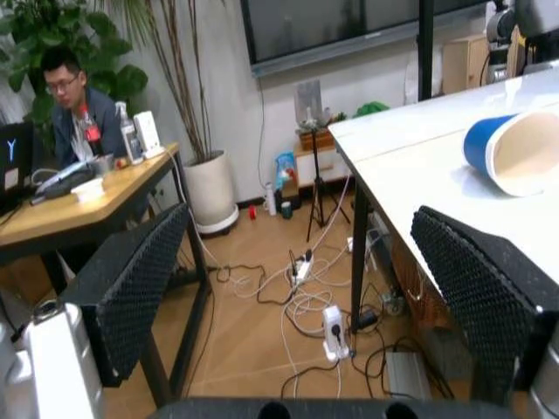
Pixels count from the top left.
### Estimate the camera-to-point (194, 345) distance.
roughly 4.7 feet

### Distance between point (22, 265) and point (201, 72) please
roughly 5.7 feet

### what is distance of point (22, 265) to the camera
roughly 6.7 feet

